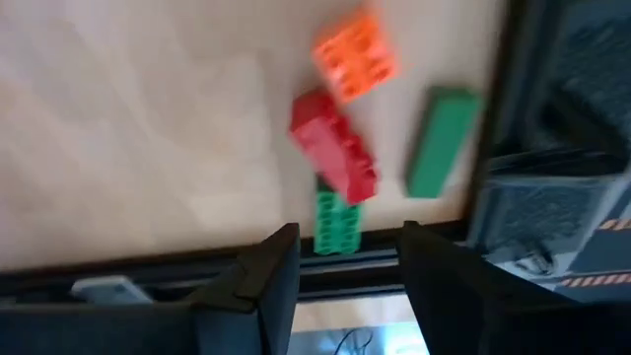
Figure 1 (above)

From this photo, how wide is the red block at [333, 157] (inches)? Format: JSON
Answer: {"estimate_in": 1.1}
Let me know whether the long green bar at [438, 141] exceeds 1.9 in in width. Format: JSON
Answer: {"estimate": false}
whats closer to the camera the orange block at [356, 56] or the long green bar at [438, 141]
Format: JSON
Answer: {"estimate": "orange block"}
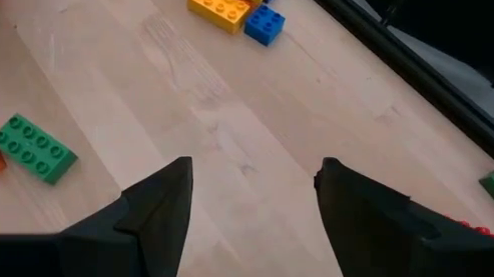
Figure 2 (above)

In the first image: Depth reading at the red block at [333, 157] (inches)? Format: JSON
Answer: {"estimate_in": 6.7}
